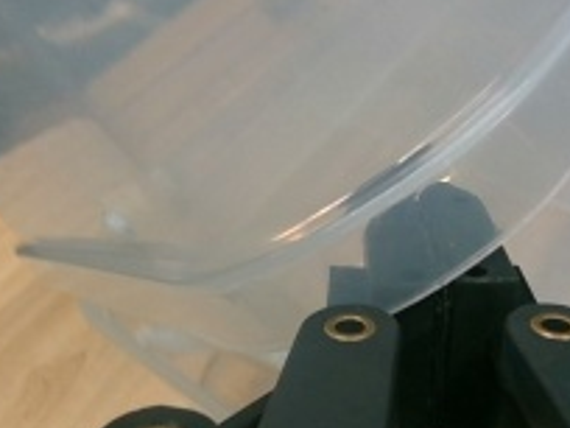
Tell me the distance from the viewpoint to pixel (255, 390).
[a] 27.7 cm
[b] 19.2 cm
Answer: a
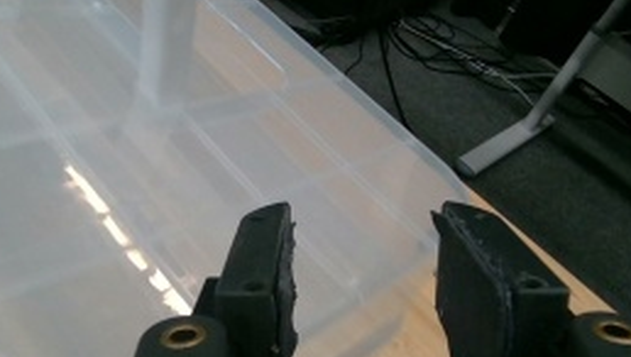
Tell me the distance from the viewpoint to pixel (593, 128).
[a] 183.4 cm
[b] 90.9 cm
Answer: a
